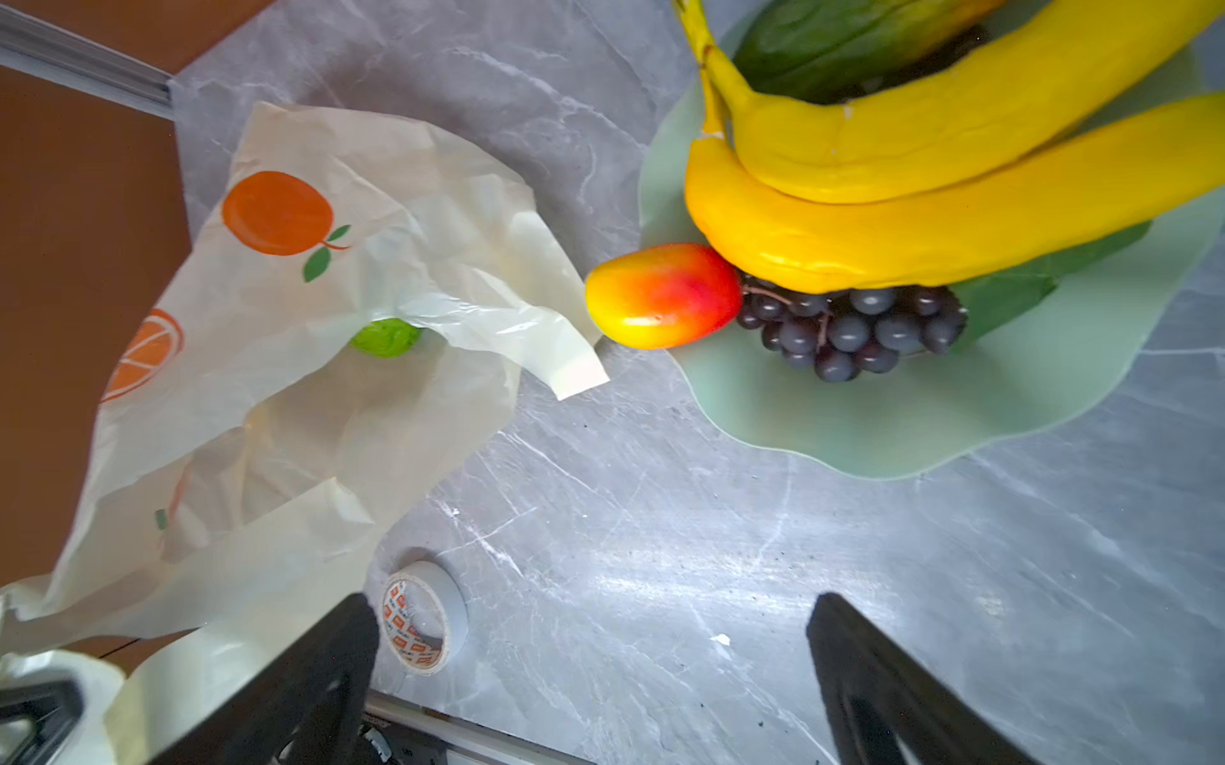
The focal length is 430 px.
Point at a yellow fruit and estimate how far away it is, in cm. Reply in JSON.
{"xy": [929, 134], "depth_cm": 14.0}
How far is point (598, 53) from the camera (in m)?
0.31
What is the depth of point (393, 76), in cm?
39.3
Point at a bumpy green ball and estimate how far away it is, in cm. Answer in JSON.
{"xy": [385, 338], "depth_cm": 37.5}
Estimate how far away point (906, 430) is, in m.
0.21
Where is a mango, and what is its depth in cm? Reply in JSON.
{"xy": [661, 293], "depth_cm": 21.1}
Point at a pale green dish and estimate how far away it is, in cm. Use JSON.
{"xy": [895, 423], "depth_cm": 21.8}
